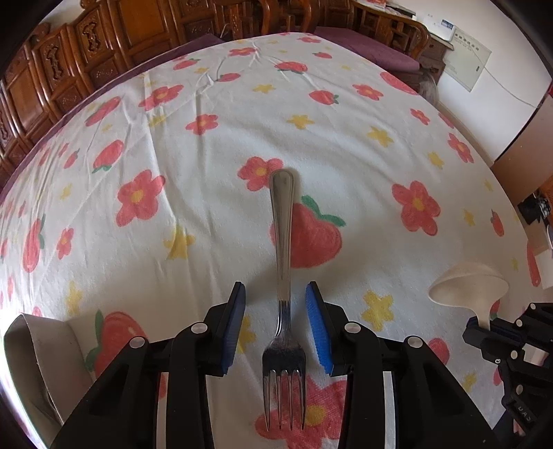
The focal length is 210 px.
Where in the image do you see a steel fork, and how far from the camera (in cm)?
(284, 283), 12.9 cm

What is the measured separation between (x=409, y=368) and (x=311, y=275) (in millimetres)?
86

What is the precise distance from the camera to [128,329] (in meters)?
0.114

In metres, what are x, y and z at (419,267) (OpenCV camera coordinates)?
(0.108, 0.025, 0.134)

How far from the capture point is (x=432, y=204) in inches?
6.12

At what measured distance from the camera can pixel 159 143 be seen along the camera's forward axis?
0.179 meters

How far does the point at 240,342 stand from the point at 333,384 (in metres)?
0.065

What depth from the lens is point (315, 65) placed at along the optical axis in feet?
0.822

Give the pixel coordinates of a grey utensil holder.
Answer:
(41,365)

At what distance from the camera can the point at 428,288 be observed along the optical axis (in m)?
0.127

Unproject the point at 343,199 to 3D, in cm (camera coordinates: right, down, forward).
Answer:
(5.1, -2.7, 15.4)

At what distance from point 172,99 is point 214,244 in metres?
0.217

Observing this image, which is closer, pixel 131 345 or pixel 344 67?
pixel 131 345

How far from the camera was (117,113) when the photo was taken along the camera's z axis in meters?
0.214

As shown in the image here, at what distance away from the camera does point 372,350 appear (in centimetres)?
6.3

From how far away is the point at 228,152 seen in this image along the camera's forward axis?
0.560 feet

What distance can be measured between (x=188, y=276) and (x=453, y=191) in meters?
0.259

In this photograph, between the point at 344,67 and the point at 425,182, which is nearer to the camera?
the point at 425,182

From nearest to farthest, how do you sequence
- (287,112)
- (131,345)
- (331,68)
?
(131,345) < (287,112) < (331,68)
